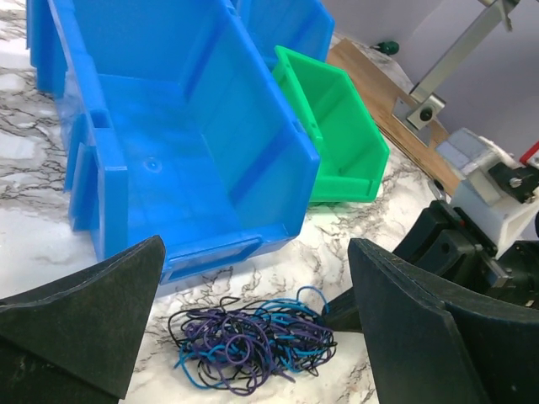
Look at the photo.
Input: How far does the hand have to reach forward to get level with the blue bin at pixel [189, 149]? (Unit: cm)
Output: 17.4
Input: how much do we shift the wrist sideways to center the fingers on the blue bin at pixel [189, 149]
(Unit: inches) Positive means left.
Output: 3.0
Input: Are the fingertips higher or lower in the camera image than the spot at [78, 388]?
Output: higher
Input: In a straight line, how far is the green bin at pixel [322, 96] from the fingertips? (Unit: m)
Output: 0.370
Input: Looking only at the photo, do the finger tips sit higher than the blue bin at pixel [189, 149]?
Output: no
